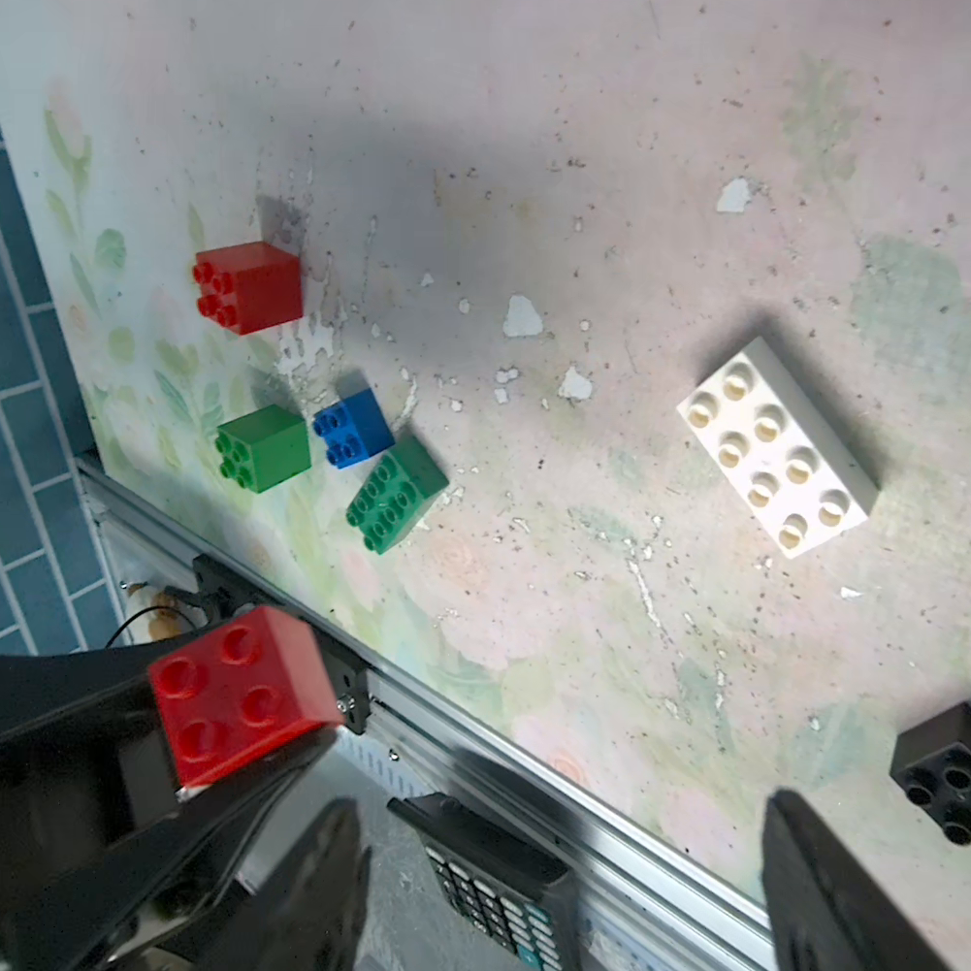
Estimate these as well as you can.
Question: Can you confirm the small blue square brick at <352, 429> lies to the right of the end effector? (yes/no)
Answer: No

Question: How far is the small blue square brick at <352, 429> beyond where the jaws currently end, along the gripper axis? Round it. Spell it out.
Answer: Twenty-five centimetres

